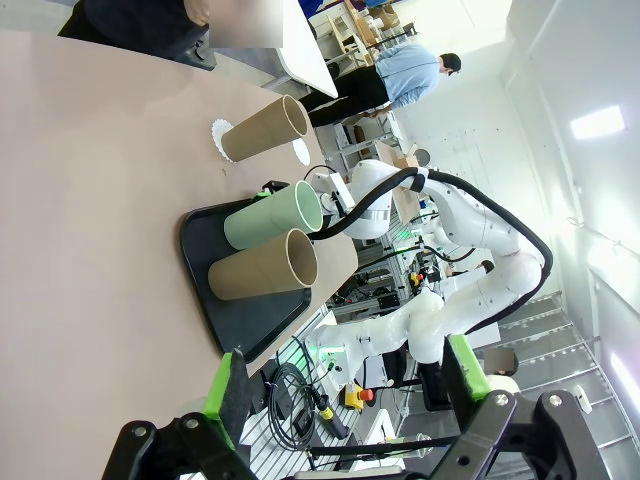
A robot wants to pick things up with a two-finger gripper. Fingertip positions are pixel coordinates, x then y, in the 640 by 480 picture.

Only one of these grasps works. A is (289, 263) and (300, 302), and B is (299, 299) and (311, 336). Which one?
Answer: A

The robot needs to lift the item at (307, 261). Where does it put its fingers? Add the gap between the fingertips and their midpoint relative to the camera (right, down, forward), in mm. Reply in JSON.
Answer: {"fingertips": [[269, 233], [286, 295]], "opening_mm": 90, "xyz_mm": [-60, 29, 509]}

